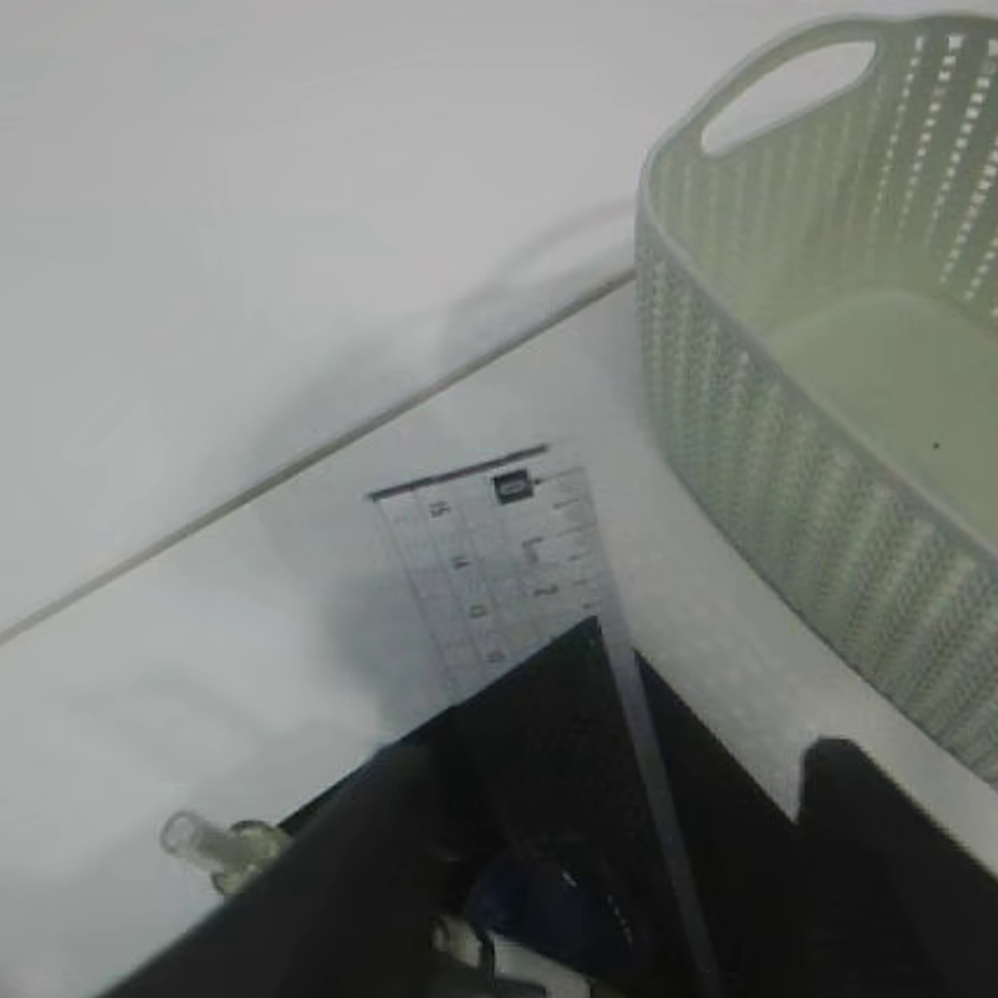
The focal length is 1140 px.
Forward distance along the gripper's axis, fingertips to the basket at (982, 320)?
28.7 centimetres

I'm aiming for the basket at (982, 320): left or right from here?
right

